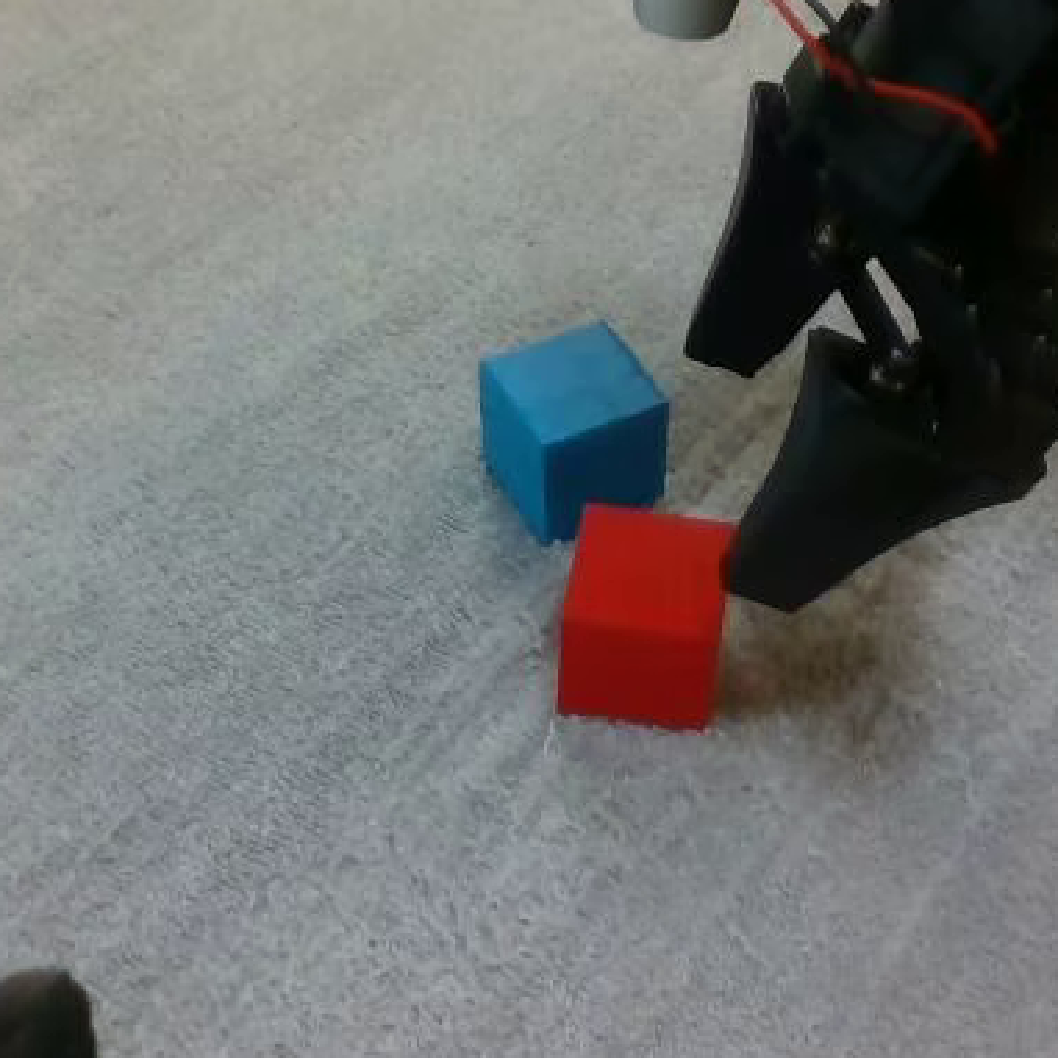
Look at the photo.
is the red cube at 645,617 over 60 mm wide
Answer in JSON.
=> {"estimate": false}
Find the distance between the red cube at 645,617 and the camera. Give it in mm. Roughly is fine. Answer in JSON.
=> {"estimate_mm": 408}
